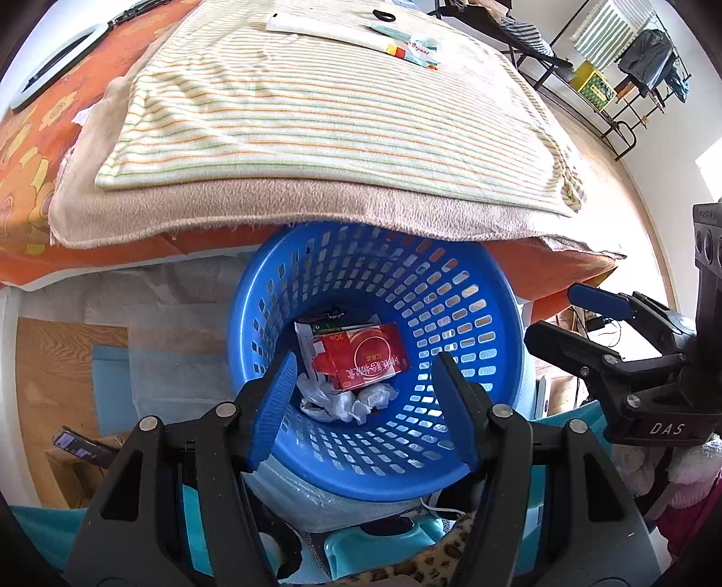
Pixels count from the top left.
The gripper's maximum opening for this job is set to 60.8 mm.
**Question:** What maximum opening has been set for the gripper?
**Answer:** 60.8 mm

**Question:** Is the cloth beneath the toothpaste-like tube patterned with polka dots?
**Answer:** No, the cloth beneath the tube is patterned with stripes rather than polka dots.

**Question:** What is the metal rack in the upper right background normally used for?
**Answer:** Hanging clothes and towels

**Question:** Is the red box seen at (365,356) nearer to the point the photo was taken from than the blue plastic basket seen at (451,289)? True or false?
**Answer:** false

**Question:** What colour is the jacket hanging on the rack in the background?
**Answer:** The jacket hanging on the rack is dark grey.

